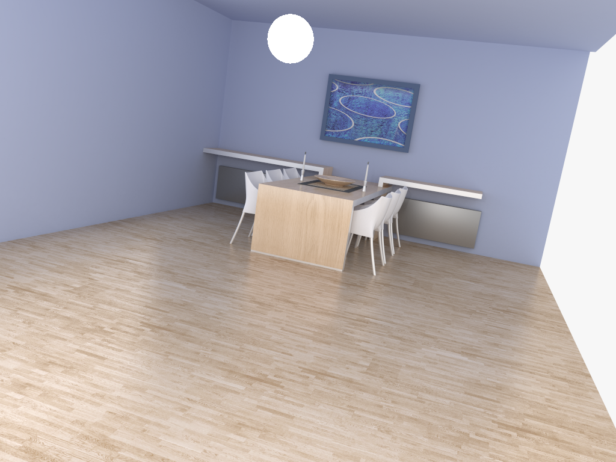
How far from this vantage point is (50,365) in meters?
2.71

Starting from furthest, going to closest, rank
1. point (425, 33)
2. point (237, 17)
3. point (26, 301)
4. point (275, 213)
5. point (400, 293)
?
point (237, 17)
point (425, 33)
point (275, 213)
point (400, 293)
point (26, 301)

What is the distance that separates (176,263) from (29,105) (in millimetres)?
1871

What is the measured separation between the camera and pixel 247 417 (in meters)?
2.50

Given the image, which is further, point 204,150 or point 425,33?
point 204,150

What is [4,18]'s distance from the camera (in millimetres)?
4265

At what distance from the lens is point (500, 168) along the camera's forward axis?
6901 mm

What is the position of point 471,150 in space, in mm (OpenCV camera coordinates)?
(2143, -1050, 6974)

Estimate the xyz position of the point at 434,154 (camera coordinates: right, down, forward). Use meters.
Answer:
(1.69, -1.02, 7.13)

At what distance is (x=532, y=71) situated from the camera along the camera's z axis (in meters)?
6.62

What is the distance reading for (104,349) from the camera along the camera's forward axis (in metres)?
2.96

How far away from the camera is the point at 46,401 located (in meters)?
2.39

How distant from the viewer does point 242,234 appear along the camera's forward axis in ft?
20.8

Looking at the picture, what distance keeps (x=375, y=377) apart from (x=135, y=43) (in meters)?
4.59

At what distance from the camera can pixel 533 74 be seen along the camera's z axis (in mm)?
6624

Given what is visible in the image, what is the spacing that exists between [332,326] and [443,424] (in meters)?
1.26

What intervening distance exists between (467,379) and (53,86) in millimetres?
4289

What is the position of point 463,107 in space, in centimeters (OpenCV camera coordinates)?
(202, -161, 693)

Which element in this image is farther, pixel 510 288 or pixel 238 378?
pixel 510 288

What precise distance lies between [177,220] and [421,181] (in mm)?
3264

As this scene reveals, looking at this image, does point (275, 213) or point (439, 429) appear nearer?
point (439, 429)

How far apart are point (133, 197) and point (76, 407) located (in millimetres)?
4256

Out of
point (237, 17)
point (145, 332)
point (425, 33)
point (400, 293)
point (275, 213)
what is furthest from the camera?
point (237, 17)
